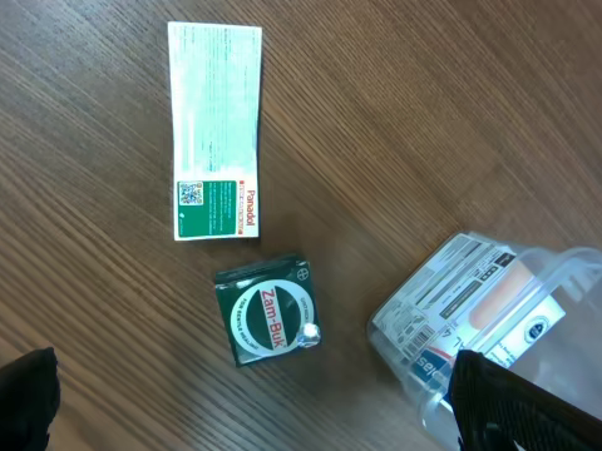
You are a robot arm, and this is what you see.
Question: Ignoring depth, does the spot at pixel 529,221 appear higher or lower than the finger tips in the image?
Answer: higher

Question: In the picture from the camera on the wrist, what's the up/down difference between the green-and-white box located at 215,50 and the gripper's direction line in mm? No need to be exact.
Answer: 61 millimetres up

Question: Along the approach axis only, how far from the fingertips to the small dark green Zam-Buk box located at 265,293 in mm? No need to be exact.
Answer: 142 millimetres

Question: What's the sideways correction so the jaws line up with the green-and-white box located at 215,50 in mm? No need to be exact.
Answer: 23 millimetres to the left

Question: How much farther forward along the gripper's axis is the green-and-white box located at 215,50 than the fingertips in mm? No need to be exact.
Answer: 168 millimetres

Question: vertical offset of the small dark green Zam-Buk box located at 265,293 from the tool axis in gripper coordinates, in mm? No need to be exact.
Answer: 80 millimetres down

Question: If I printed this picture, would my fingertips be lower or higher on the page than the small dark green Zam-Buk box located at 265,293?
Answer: lower

